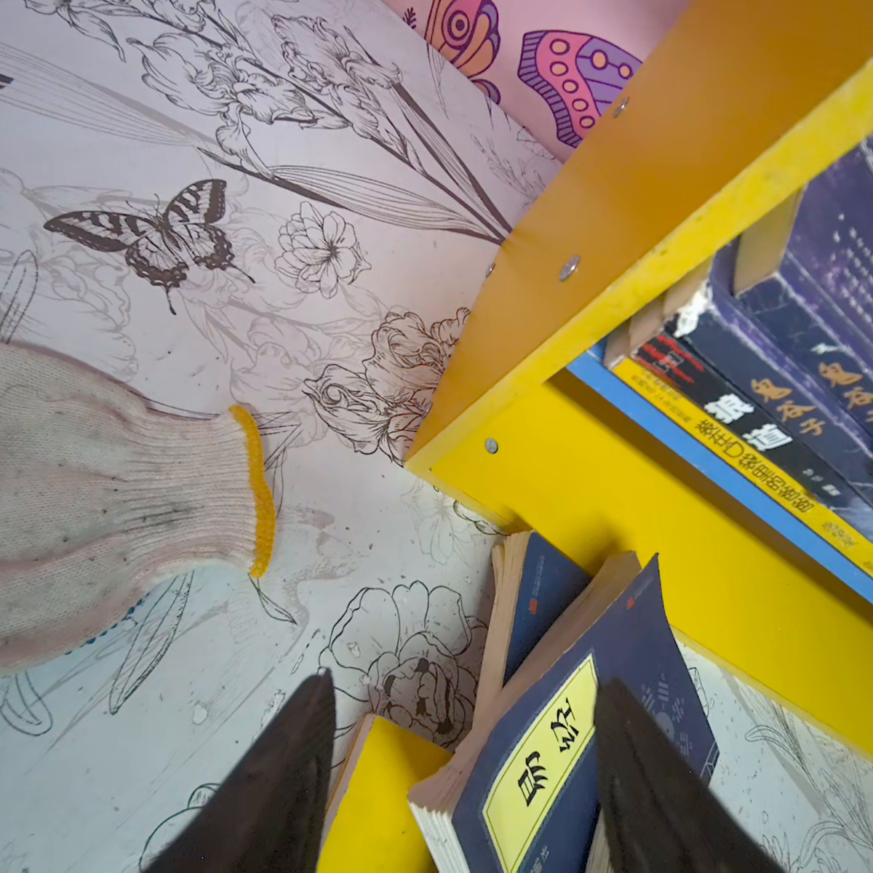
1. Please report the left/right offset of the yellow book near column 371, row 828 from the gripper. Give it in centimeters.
3.9 centimeters left.
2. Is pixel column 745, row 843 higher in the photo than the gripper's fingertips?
No.
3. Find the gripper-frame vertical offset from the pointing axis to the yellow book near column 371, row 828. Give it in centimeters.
13.8 centimeters down.
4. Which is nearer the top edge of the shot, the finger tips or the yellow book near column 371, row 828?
The finger tips.
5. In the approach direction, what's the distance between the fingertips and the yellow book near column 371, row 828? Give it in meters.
0.046 meters.
